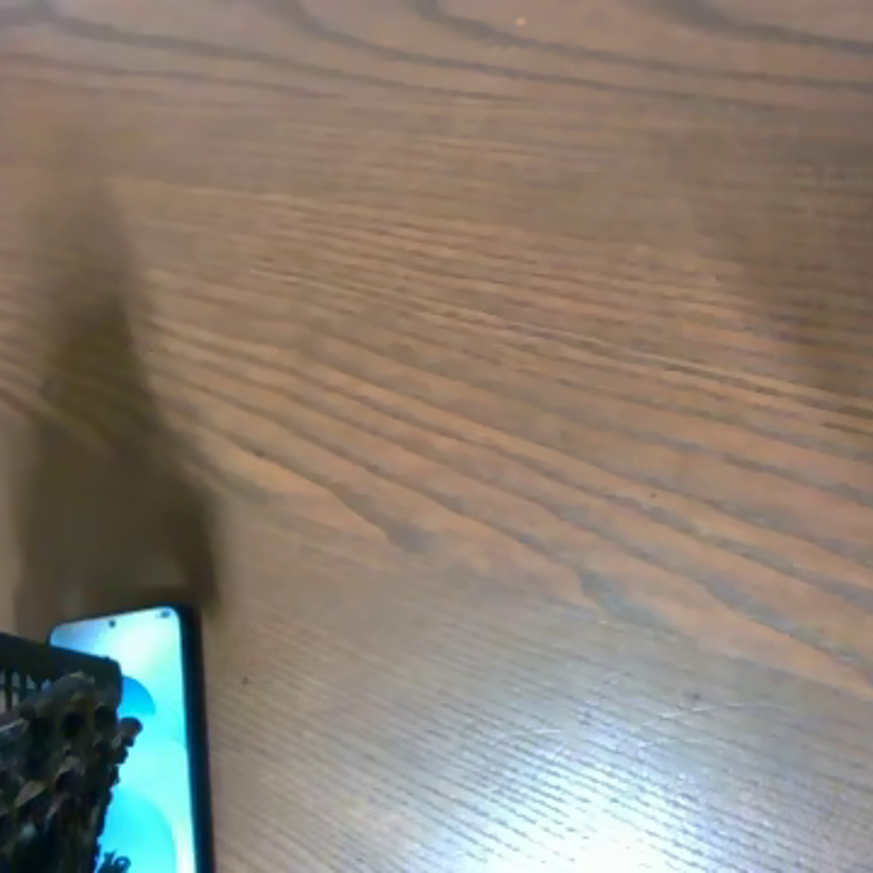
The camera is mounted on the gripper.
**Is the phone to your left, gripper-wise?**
yep

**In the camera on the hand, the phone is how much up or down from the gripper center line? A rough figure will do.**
down by 21 cm

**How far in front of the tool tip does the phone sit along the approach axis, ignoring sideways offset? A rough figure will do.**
approx. 16 cm

